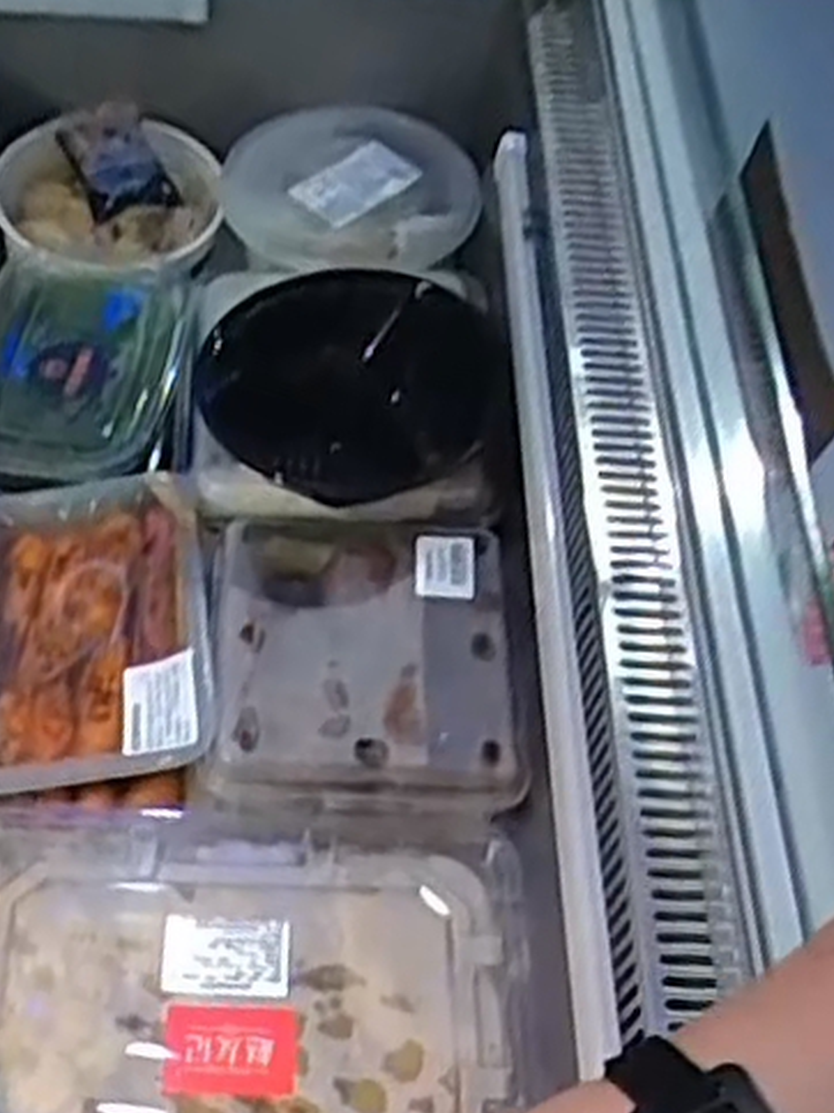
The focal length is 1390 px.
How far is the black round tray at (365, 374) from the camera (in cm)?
79.3
